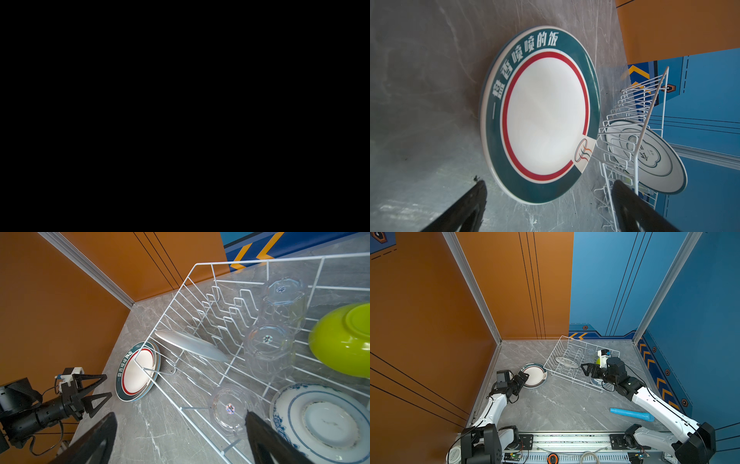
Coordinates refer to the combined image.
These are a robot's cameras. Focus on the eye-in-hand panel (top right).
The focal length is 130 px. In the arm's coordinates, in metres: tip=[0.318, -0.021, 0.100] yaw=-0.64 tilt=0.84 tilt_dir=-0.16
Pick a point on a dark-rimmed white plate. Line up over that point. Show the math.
Dark-rimmed white plate: pixel (543, 114)
Spot straight below the gripper: (510, 162)
Offset right in the picture: about 0.058 m
Offset up in the picture: about 0.039 m
Picture right, in the arm's axes = (cos(yaw), sin(yaw)) = (cos(-0.64), sin(-0.64)) = (0.802, -0.597)
Picture up, in the arm's axes = (-sin(yaw), cos(yaw)) = (0.597, 0.802)
Move = offset right * picture right + offset up * picture up = 0.058 * (0.802, -0.597) + 0.039 * (0.597, 0.802) = (0.070, -0.003) m
Target = tip + move = (0.318, -0.021) + (0.070, -0.003) = (0.388, -0.024) m
Distance to move = sqrt(0.070^2 + (-0.003)^2) = 0.070 m
Already lined up (within 0.02 m)? 0.070 >= 0.02, so no
